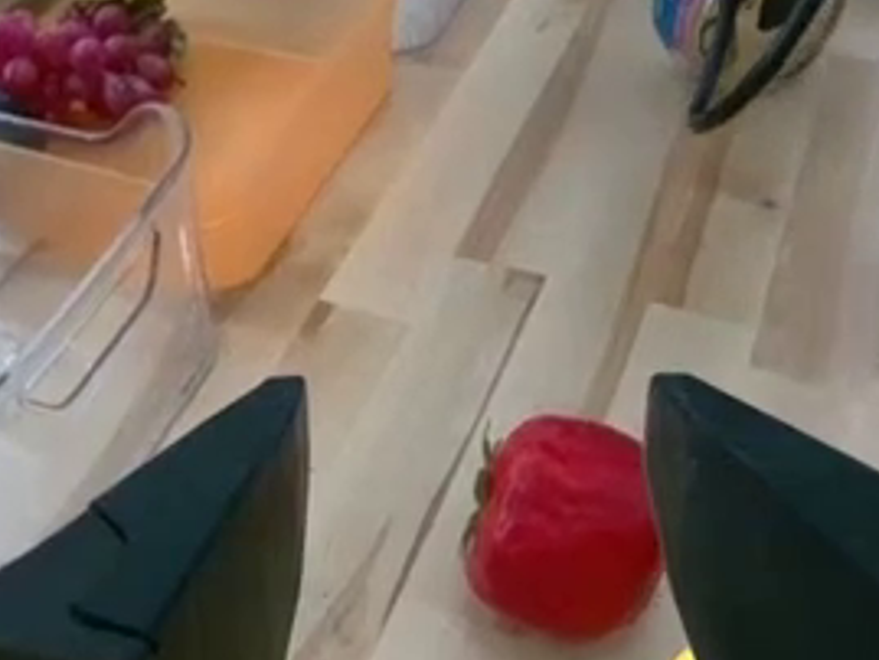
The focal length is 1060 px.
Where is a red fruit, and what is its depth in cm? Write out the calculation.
Location: (563, 547)
Edge pixels: (565, 416), (565, 635)
Apparent span = 635 − 416 = 219 px
Real span ≈ 6.5 cm
Depth = focal length × real span ÷ apparent span = 1060 × 6.5 ÷ 219 = 31.5 cm
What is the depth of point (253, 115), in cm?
55.3
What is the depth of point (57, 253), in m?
0.483
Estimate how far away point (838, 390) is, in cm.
39.5
